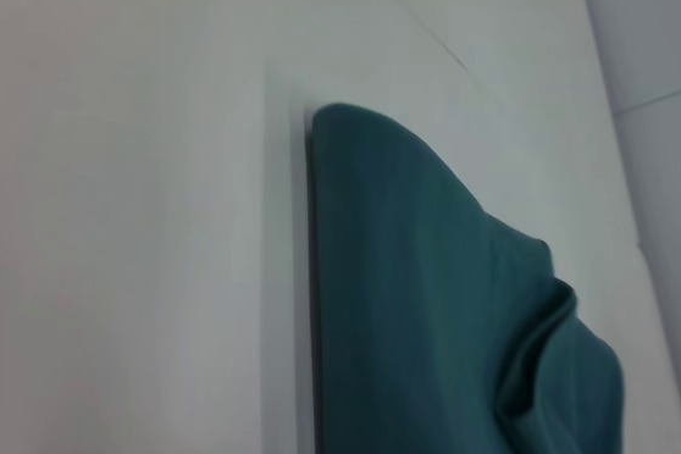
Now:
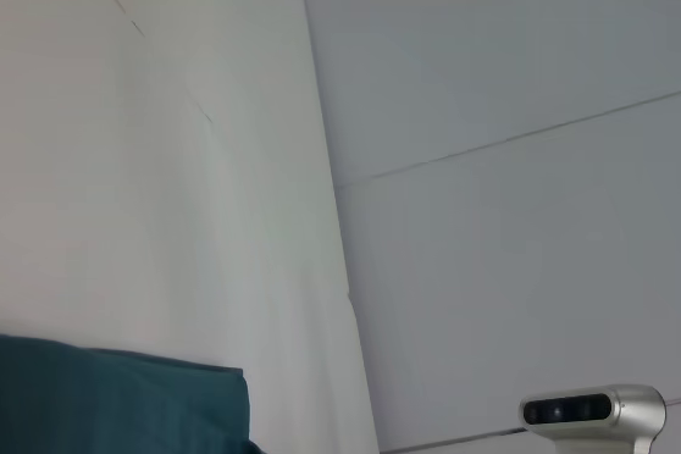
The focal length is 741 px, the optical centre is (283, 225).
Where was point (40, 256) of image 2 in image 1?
[264, 285]
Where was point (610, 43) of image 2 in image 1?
out of view
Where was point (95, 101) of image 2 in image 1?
[320, 71]
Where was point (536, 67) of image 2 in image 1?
out of view
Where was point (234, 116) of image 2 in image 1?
[489, 52]
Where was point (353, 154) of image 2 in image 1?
[636, 71]
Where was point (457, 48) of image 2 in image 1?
out of view
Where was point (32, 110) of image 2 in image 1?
[243, 100]
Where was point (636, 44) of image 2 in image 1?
out of view
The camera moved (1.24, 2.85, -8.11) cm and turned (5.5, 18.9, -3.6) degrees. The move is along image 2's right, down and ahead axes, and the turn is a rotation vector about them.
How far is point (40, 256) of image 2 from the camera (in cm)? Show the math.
In image 1: (264, 285)
Lens distortion: small
With the camera's turn undone = (264, 285) rotated by (-5.5, -18.9, 3.6) degrees = (-1, 355)
Disparity in y = 355 − 256 = 99 px
Pixels from centre = 355 − 225 = 130 px
Depth = (focal length × move down − pixels from centre × move ahead) ÷ disparity = (741 × 2.85 − 130 × (-8.11)) ÷ 99 = (2111.85 − (-1054.3)) ÷ 99 = 3166.15 ÷ 99 = 32.0 cm
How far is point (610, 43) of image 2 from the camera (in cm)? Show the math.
In image 1: out of view, so can't triangulate
Estimated depth ≈ 100.8 cm
